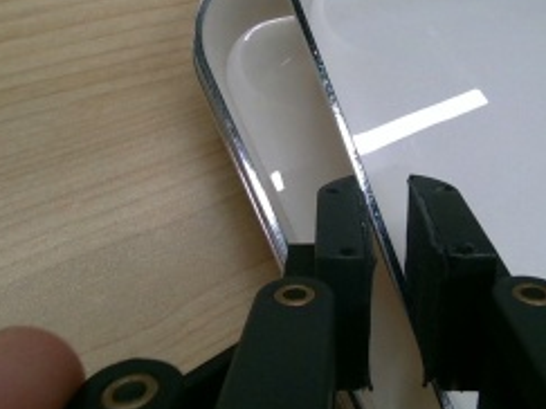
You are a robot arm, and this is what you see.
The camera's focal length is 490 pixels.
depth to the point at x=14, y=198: 5.0 in
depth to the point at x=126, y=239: 5.0 in
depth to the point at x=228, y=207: 5.3 in
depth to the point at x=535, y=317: 2.4 in
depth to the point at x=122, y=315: 4.8 in
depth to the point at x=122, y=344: 4.7 in
